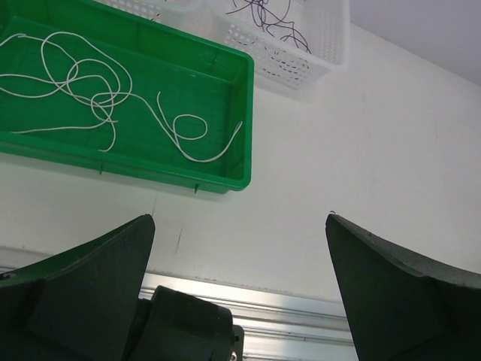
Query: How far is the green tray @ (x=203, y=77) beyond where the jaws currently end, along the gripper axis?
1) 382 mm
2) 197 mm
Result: 1
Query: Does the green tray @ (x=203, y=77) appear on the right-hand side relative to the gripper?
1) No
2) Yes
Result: 1
